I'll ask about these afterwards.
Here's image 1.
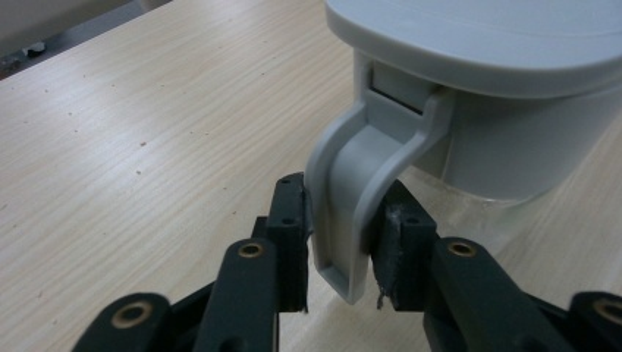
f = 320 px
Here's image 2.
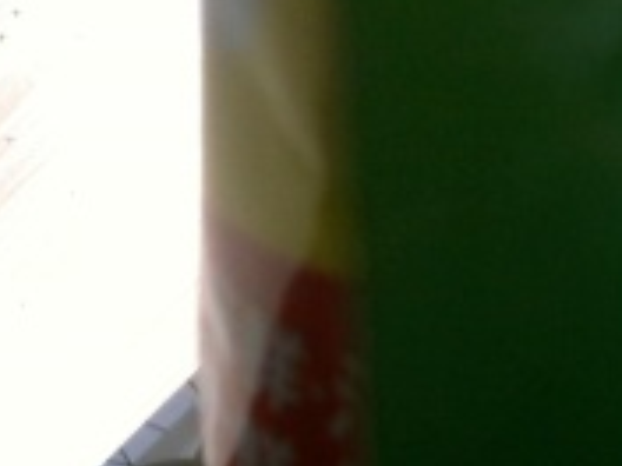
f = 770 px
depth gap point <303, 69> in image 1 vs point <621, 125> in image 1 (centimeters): 9
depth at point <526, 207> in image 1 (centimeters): 16
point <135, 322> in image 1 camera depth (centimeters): 5
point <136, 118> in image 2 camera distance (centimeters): 33
